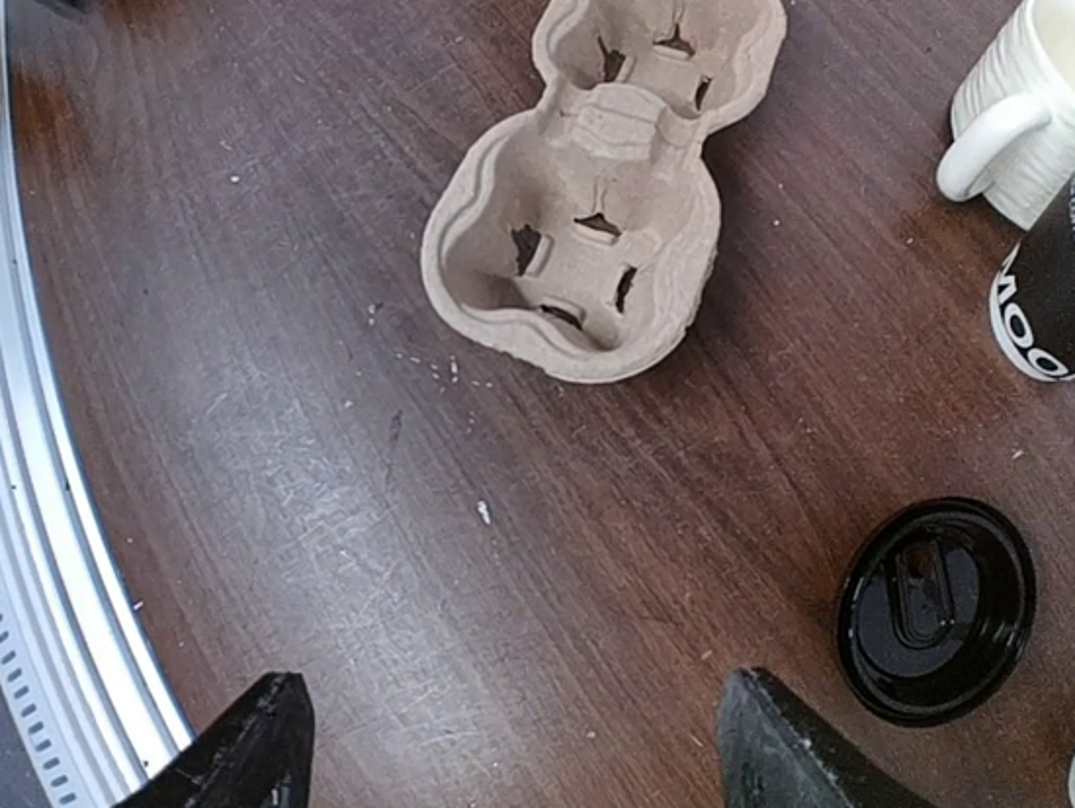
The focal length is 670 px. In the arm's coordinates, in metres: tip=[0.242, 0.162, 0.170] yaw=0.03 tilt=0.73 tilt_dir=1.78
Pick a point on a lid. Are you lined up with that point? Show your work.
Lid: pixel (939, 593)
Spot straight below the gripper: (582, 621)
Offset right in the image ≈ 0.145 m
Offset up in the image ≈ -0.002 m
Image right, in the arm's axes = (cos(yaw), sin(yaw)) = (cos(0.03), sin(0.03)) = (1.000, 0.030)
Image up, in the arm's axes = (-sin(yaw), cos(yaw)) = (-0.030, 1.000)
Move = offset right * image right + offset up * image up = 0.145 * (1.000, 0.030) + (-0.002) * (-0.030, 1.000) = (0.145, 0.002) m
New position = tip + move = (0.242, 0.162) + (0.145, 0.002) = (0.387, 0.164) m
Distance to move = sqrt(0.145^2 + 0.002^2) = 0.145 m
Lined up (within 0.02 m)? 0.145 >= 0.02, so no
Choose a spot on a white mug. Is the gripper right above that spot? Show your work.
White mug: pixel (1034, 98)
Spot straight below the gripper: (582, 621)
Offset right in the image ≈ 0.198 m
Offset up in the image ≈ 0.174 m
Image right, in the arm's axes = (cos(yaw), sin(yaw)) = (cos(0.03), sin(0.03)) = (1.000, 0.030)
Image up, in the arm's axes = (-sin(yaw), cos(yaw)) = (-0.030, 1.000)
Move = offset right * image right + offset up * image up = 0.198 * (1.000, 0.030) + 0.174 * (-0.030, 1.000) = (0.193, 0.180) m
New position = tip + move = (0.242, 0.162) + (0.193, 0.180) = (0.435, 0.342) m
Distance to move = sqrt(0.193^2 + 0.180^2) = 0.264 m
Lined up (within 0.02 m)? 0.264 >= 0.02, so no
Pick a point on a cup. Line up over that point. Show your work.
Cup: pixel (1056, 286)
Spot straight below the gripper: (582, 621)
Offset right in the image ≈ 0.188 m
Offset up in the image ≈ 0.101 m
Image right, in the arm's axes = (cos(yaw), sin(yaw)) = (cos(0.03), sin(0.03)) = (1.000, 0.030)
Image up, in the arm's axes = (-sin(yaw), cos(yaw)) = (-0.030, 1.000)
Move = offset right * image right + offset up * image up = 0.188 * (1.000, 0.030) + 0.101 * (-0.030, 1.000) = (0.185, 0.107) m
New position = tip + move = (0.242, 0.162) + (0.185, 0.107) = (0.427, 0.269) m
Distance to move = sqrt(0.185^2 + 0.107^2) = 0.214 m
Lined up before the move (within 0.02 m)? 0.214 >= 0.02, so no
